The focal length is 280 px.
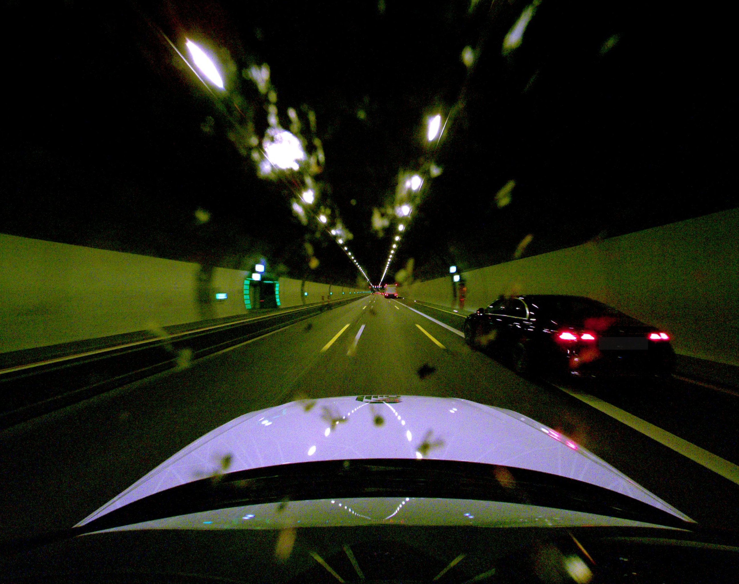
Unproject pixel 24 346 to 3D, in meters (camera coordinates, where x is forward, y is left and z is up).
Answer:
(7.47, 9.46, -1.51)

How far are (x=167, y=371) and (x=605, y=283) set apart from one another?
11.9m

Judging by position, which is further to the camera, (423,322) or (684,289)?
(423,322)

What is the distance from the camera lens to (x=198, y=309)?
14.8 meters

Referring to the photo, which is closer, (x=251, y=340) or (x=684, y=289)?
(x=684, y=289)

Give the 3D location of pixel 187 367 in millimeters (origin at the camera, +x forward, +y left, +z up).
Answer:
(5890, 3997, -1628)

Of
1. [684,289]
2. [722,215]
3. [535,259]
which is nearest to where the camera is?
[722,215]

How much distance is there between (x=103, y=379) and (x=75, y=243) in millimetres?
7365

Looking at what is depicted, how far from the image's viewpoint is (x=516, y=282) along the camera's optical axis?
14095 millimetres

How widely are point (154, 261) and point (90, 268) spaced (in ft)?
8.54

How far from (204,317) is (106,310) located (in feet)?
17.2

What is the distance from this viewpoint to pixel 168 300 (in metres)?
12.9

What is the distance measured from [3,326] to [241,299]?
493 inches

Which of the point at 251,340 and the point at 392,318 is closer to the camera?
the point at 251,340

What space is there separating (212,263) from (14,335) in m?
8.98

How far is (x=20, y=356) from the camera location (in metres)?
6.85

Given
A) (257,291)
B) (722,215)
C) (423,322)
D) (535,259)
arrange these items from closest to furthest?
(722,215) < (535,259) < (423,322) < (257,291)

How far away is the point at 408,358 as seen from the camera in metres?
6.40

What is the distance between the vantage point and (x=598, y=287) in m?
8.85

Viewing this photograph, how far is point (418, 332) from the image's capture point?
1068 centimetres

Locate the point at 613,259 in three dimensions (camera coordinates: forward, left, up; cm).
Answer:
(812, -701, 89)

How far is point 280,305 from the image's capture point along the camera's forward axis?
88.7ft

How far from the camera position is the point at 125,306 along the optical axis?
10.7 m
